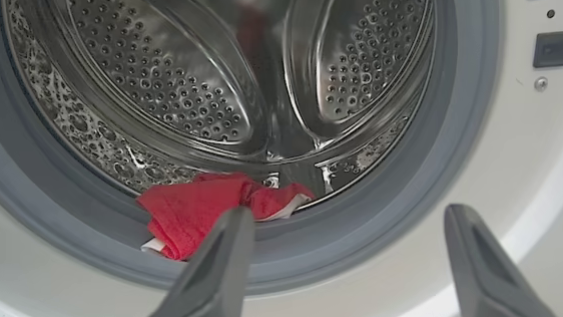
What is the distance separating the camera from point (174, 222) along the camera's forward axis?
368 mm

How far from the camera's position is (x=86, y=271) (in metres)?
0.36

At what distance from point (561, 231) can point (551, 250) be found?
0.02 meters

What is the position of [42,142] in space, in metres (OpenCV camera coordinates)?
(-0.158, -0.010, 0.346)

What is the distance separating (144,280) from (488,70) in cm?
27.4

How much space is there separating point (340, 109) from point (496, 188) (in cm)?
36.7

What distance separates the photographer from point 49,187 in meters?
0.33

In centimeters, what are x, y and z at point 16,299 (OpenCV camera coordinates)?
(-18.3, 9.8, 35.8)

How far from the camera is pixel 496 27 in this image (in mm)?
278

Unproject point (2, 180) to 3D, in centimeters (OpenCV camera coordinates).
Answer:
(-17.0, 1.4, 31.9)

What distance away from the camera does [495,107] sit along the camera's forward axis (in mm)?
307

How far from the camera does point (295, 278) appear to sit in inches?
14.34

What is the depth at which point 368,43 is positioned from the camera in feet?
2.07

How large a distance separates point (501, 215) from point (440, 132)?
7.9cm

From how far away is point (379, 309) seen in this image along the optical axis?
37.6 cm

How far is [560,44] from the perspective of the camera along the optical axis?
0.28 meters
